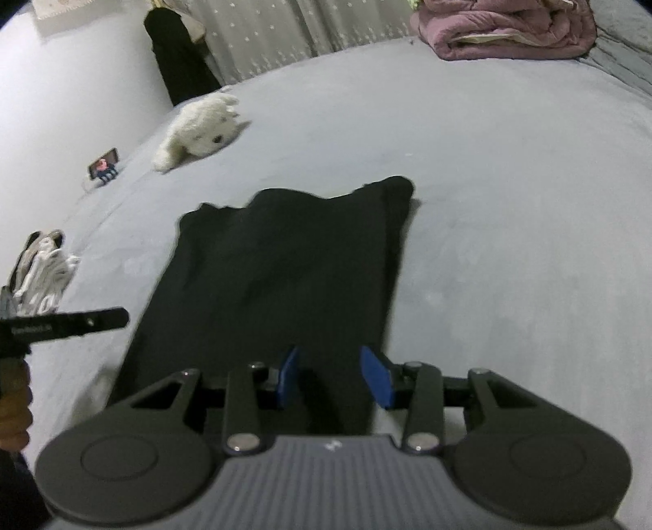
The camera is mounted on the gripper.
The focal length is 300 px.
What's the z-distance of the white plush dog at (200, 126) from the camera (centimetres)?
52.4cm.
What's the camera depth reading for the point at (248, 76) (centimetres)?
208.6cm.
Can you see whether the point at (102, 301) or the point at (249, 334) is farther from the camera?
The point at (102, 301).
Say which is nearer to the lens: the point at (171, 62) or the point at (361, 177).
The point at (361, 177).
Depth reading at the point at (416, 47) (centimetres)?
78.1cm.
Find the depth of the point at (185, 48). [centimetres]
174.2cm.
